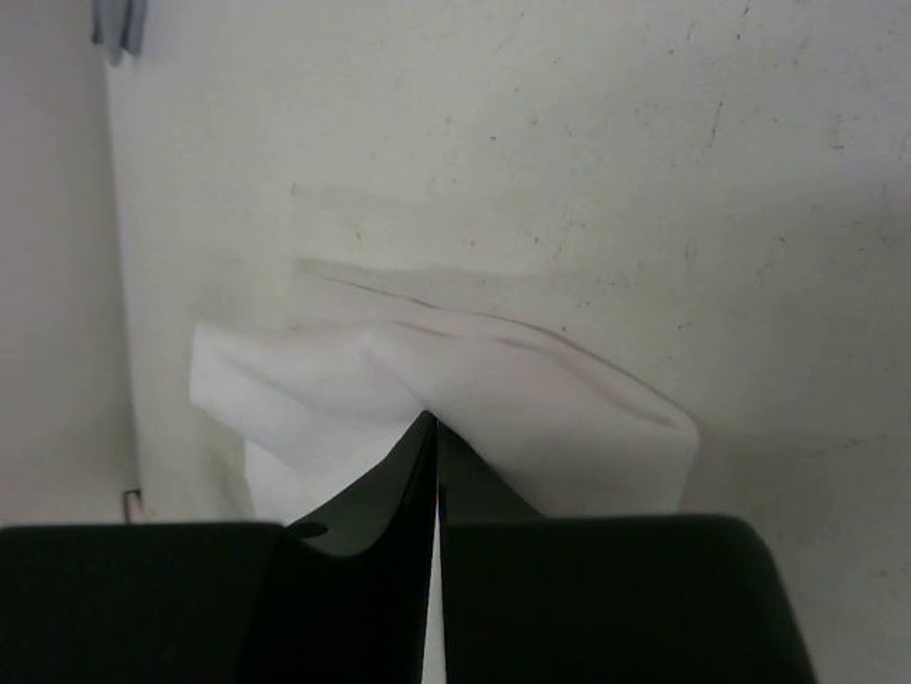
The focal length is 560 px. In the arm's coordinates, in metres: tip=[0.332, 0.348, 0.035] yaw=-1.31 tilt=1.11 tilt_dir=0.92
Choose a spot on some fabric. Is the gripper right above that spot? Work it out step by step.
Fabric: pixel (320, 398)
Going straight down, the gripper lands at: (475, 413)
Error right in the image ≈ -0.050 m
Error up in the image ≈ 0.001 m
Image right, in the arm's axes = (cos(yaw), sin(yaw)) = (cos(-1.31), sin(-1.31)) = (0.258, -0.966)
Image up, in the arm's axes = (-sin(yaw), cos(yaw)) = (0.966, 0.258)
Move = error right × image right + error up × image up = -0.050 × (0.258, -0.966) + 0.001 × (0.966, 0.258) = (-0.012, 0.049) m
New position = tip + move = (0.332, 0.348) + (-0.012, 0.049) = (0.320, 0.397) m
Distance to move = √((-0.012)² + 0.049²) = 0.050 m
Lined up (within 0.02 m)? 0.050 ≥ 0.02, so no
